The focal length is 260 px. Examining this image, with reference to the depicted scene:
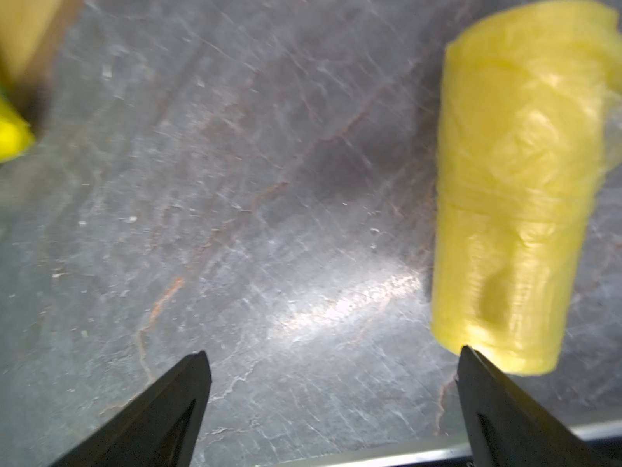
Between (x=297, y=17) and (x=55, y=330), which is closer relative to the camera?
(x=297, y=17)

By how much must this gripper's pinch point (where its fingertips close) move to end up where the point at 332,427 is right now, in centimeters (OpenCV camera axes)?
(0.9, 8.9, 10.5)

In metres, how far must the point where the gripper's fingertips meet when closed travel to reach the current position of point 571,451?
0.065

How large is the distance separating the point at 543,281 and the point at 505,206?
0.034 m

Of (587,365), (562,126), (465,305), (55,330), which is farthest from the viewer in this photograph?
(55,330)

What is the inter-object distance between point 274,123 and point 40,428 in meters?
0.419

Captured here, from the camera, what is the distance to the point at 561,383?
14.2cm

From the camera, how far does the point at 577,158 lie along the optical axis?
0.084 m

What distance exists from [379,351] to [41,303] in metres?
0.314

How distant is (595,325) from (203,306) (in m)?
0.248

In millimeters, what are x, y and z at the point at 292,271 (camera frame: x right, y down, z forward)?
(-12, 23, 178)

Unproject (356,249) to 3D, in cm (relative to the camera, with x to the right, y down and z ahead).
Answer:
(2.9, 0.9, 16.1)

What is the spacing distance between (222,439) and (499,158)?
0.285 metres

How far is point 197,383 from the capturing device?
0.092m

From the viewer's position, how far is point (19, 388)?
31.5 cm

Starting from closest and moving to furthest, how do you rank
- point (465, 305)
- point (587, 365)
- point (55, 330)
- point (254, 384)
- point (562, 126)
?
point (562, 126) → point (465, 305) → point (587, 365) → point (254, 384) → point (55, 330)

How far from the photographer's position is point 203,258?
19.8 centimetres

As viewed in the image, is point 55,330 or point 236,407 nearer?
point 236,407

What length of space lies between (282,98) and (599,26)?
135 mm

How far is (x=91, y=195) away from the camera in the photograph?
21.6cm

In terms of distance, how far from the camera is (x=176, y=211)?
195 millimetres

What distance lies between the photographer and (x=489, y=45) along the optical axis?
84 mm

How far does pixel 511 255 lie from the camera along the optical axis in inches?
3.85

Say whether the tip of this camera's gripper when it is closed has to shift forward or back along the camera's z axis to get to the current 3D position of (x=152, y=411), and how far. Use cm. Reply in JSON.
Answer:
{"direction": "back", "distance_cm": 2.4}

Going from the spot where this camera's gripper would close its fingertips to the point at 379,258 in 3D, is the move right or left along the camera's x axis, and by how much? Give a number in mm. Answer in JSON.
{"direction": "right", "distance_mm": 35}

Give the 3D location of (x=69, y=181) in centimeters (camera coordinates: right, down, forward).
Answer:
(-19.0, -3.8, 22.0)
